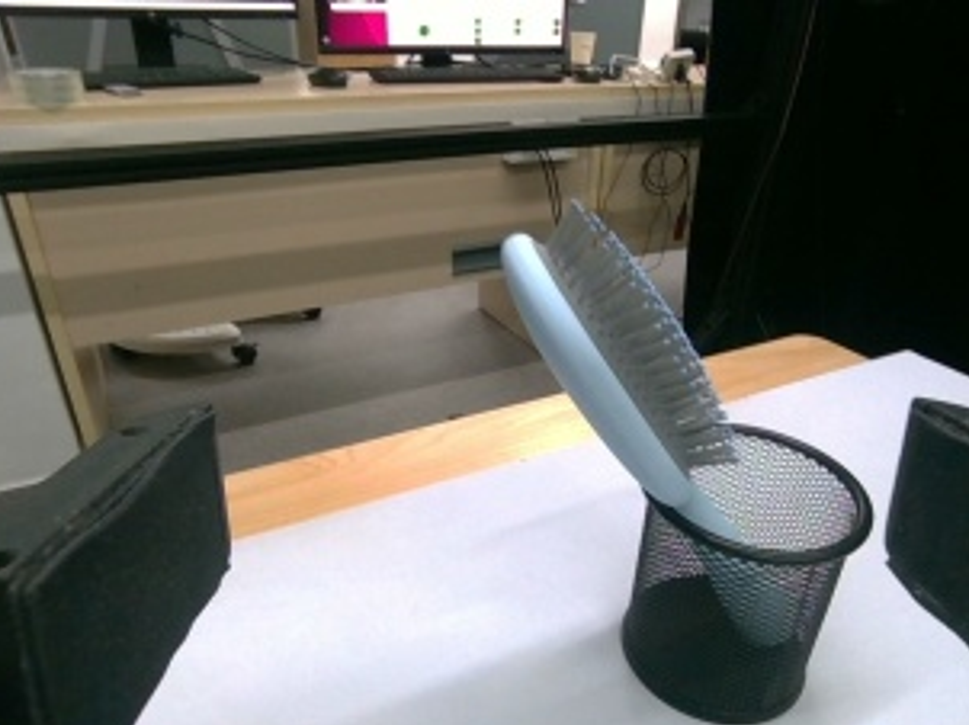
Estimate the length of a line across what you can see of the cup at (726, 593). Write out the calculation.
Real size ≈ 12.5 cm
Edge pixels: (679, 706), (792, 440)
Size in pixels = √((792 - 679)² + (706 - 440)²) = 289 px
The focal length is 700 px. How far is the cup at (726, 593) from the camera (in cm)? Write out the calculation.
Depth = focal length · real size / size in pixels = 700 · 12.5 / 289 = 30.3 cm
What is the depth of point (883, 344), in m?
1.47
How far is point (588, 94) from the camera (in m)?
1.50
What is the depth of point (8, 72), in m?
1.45
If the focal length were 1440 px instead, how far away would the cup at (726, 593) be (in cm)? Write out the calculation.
Depth = focal length · real size / size in pixels = 1440 · 12.5 / 289 = 62.3 cm
